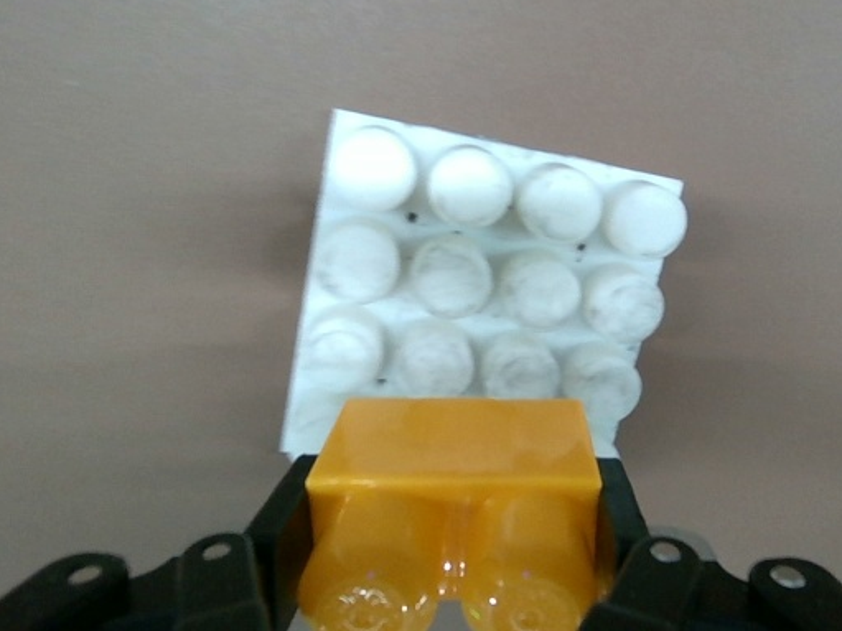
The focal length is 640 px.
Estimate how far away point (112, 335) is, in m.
0.22
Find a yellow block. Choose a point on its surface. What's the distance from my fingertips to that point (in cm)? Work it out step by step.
Where the fingertips would meet: at (459, 485), depth ≈ 16.4 cm
Yellow block: at (449, 500), depth ≈ 13.1 cm
Ahead = object depth - fingertip depth = 13.1 - 16.4 = -3.3 cm
Right of the fingertips ≈ 0.0 cm
Down from the fingertips ≈ -1.0 cm
Straight-line distance = √(ahead² + right² + down²) = √((-3.3)² + 0.0² + (-1.0)²) = 3.4 cm
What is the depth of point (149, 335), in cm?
22.1
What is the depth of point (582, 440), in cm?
14.7
